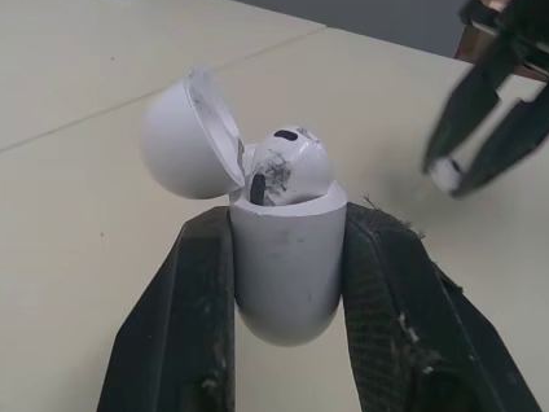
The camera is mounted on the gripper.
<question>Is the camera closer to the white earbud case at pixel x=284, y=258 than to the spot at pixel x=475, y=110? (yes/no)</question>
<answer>Yes.</answer>
